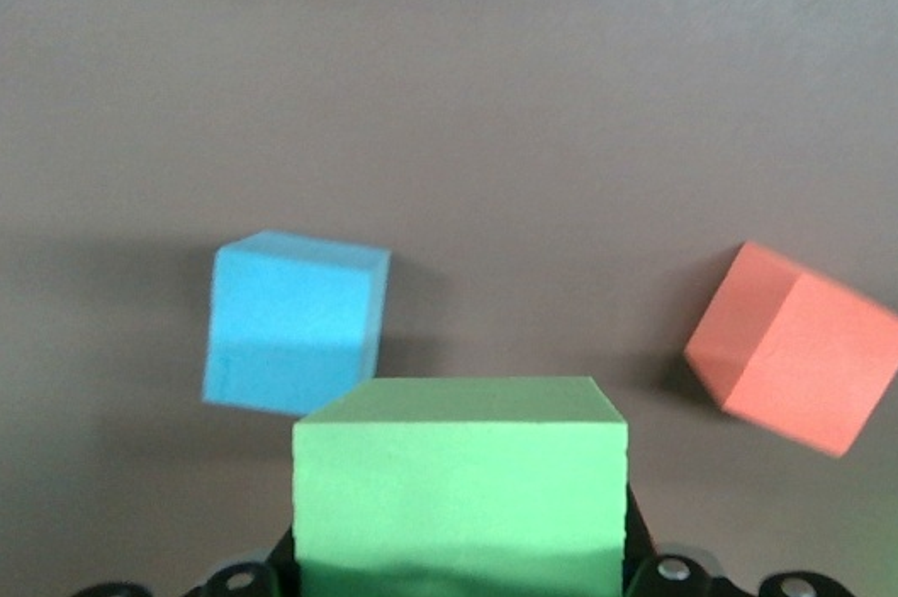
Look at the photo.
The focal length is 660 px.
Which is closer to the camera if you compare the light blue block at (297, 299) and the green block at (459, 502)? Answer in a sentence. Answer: Comparing the light blue block at (297, 299) with the green block at (459, 502), the nearer to the camera is the green block.
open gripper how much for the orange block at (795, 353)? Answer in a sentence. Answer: The orange block at (795, 353) is roughly 3.1 in across.
